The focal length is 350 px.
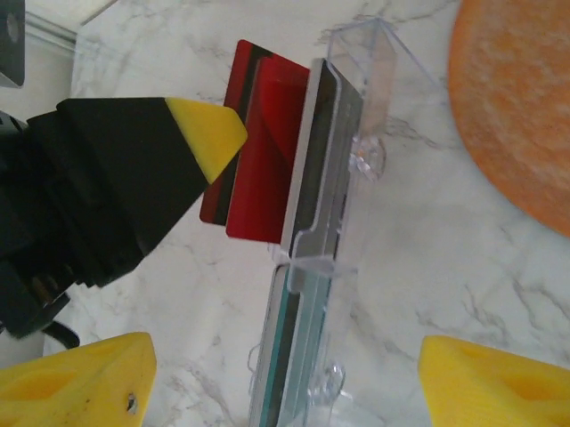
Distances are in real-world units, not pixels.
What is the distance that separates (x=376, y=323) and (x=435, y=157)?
0.110 m

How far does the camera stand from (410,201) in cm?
21.7

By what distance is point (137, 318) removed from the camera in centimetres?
41.8

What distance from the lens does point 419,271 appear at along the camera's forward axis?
210 millimetres

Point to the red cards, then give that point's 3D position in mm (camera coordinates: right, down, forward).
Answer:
(263, 151), at (-10, -30, 162)

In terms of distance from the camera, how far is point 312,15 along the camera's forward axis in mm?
278

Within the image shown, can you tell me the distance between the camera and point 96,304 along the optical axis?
49.3 cm

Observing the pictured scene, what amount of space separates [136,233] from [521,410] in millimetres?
116

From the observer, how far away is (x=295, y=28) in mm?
289

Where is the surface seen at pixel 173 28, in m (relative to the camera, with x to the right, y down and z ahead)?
(-0.133, -0.225, 0.414)

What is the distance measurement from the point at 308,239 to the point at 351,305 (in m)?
0.102

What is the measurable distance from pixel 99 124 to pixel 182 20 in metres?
0.349

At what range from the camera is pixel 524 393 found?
0.071 m

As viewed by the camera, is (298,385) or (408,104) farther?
(408,104)

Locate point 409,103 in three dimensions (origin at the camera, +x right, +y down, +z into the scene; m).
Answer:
(0.079, -0.072, 0.222)

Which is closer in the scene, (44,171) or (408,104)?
(44,171)

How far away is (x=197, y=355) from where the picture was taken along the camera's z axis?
34.0 centimetres

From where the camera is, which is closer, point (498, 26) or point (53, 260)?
point (53, 260)
